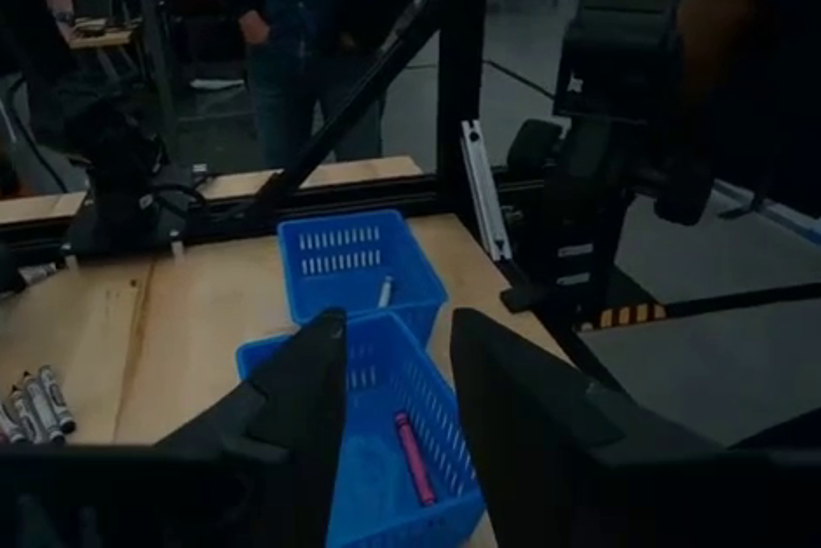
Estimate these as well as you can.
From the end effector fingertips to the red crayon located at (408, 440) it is 10.6 inches.
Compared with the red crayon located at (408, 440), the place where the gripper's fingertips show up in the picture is higher.
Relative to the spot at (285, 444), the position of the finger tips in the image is higher.
